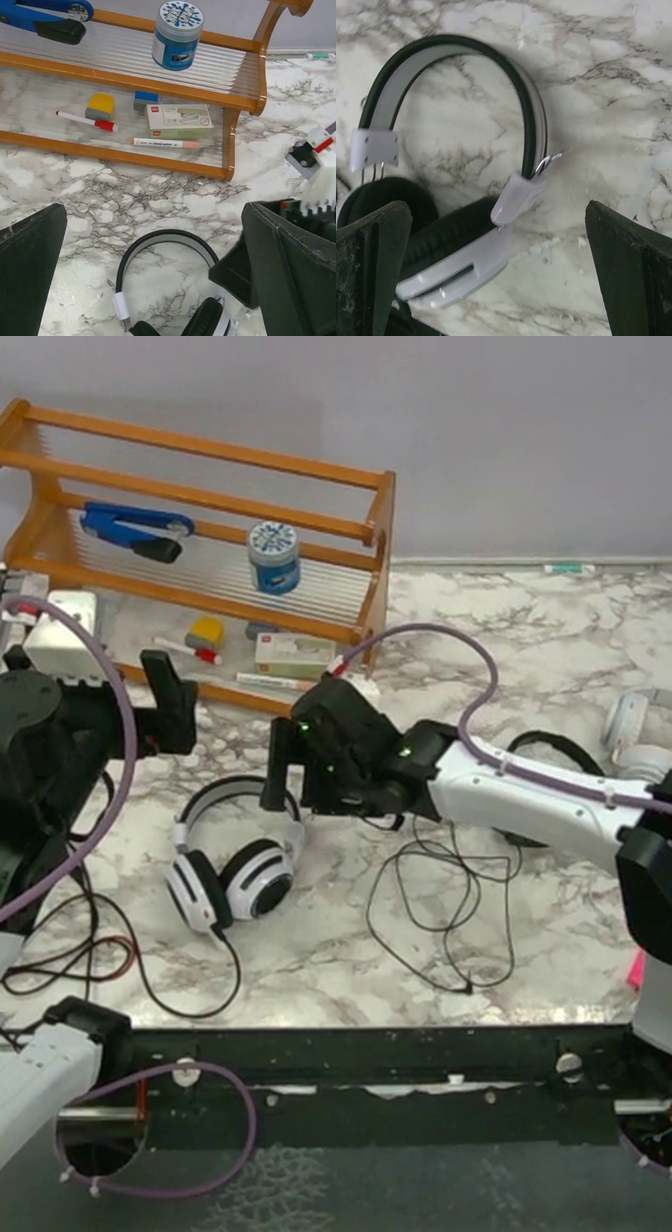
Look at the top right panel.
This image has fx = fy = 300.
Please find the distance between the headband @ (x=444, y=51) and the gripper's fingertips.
0.141 m from the fingertips.
